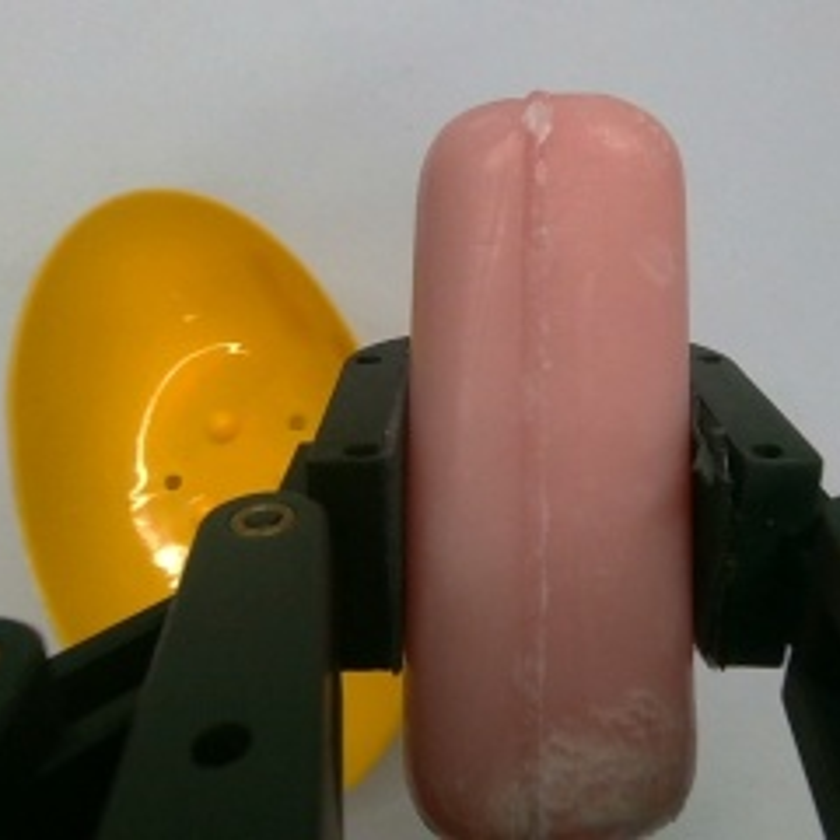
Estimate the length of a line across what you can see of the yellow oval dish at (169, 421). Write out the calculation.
Real span ~ 7.4 cm
Edges: (17, 516), (285, 248)
Apparent span = sqrt((285 - 17)**2 + (516 - 248)**2) = 379 px
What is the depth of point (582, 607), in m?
0.077
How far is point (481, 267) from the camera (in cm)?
8.0
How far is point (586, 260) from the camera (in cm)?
8.0
